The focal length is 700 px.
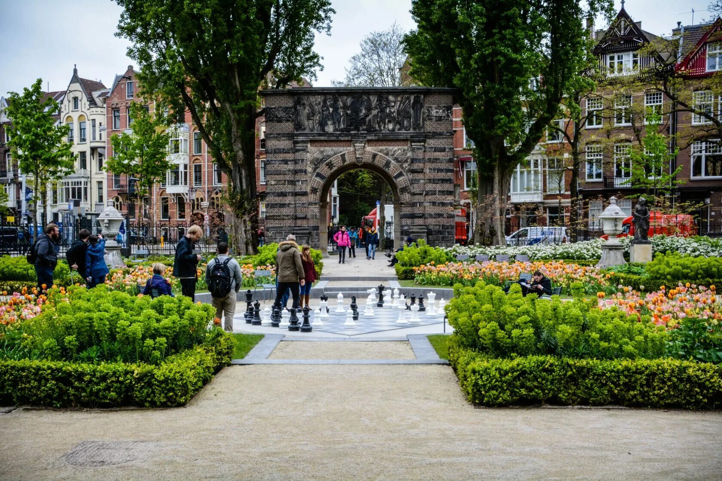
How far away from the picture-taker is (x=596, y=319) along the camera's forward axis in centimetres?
830

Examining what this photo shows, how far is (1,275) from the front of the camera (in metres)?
18.9

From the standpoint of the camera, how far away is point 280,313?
1363 centimetres

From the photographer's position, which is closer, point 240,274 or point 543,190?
point 240,274

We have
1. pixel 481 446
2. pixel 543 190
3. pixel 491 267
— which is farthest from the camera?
pixel 543 190

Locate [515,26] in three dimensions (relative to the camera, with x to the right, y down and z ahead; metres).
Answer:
(6.09, -8.43, 27.62)

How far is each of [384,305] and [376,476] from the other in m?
11.8

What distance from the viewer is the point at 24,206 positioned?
6375cm

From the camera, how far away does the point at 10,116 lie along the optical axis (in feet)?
116

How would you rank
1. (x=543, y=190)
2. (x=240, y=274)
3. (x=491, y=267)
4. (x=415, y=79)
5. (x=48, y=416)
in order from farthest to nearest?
(x=543, y=190) > (x=415, y=79) > (x=491, y=267) > (x=240, y=274) > (x=48, y=416)

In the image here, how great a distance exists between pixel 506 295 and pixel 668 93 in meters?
28.6

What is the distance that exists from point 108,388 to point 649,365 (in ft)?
19.2

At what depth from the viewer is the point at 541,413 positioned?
740cm

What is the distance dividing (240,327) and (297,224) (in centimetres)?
1721

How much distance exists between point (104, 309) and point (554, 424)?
534 centimetres

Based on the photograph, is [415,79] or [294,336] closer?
[294,336]

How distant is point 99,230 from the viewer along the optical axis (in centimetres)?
2984

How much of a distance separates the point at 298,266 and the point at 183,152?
45430mm

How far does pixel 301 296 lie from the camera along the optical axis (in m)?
15.9

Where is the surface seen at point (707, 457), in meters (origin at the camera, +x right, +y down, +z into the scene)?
(2.87, 1.80, 5.83)

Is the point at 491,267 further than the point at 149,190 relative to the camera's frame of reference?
No

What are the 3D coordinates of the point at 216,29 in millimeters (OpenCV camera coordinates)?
(-5659, -8249, 27484)

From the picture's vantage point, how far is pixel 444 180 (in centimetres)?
3091
